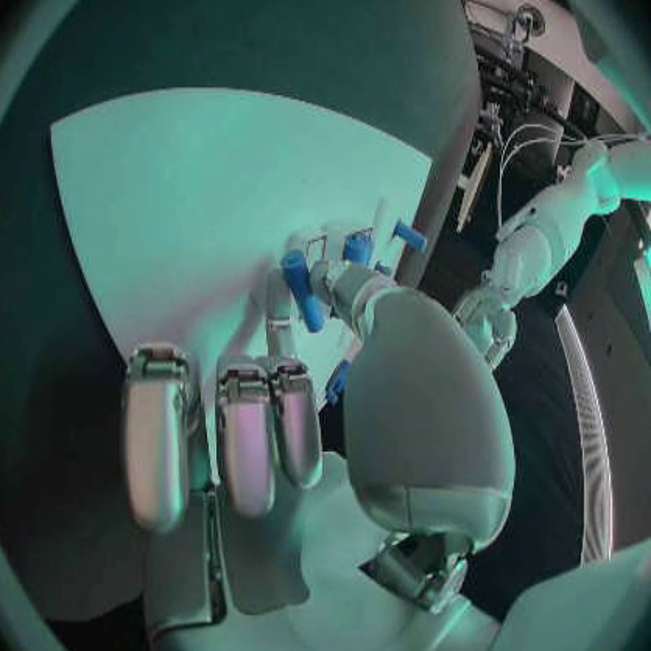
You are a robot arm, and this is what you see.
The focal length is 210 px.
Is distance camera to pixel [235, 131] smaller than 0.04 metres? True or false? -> False
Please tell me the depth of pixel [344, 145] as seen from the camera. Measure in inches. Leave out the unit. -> 5.2
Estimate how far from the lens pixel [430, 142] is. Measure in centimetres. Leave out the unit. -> 24.5
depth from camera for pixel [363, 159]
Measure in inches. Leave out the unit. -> 6.1
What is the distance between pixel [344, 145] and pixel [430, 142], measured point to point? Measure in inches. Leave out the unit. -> 8.5
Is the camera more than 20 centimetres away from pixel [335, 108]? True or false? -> False
